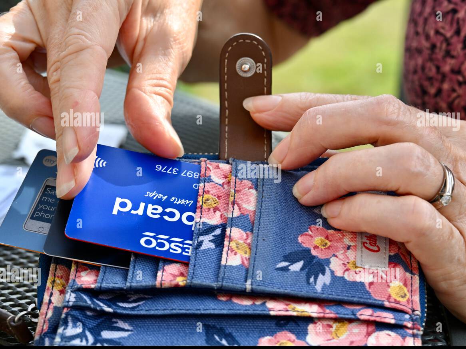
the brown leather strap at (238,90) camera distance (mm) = 392
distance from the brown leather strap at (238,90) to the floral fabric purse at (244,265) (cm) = 11
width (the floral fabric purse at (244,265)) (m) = 0.18
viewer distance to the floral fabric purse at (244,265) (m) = 0.33
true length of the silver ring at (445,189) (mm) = 21
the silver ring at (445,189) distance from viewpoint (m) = 0.35
